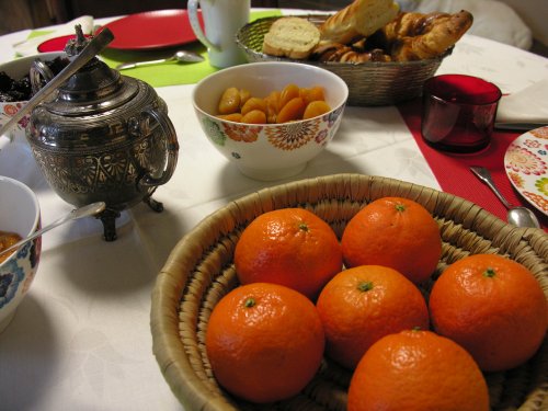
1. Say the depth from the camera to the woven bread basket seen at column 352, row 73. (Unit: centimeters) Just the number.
70
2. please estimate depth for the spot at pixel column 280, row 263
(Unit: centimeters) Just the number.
46
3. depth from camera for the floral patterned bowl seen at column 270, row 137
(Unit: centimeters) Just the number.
58
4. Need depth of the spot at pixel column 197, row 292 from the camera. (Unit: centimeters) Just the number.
46
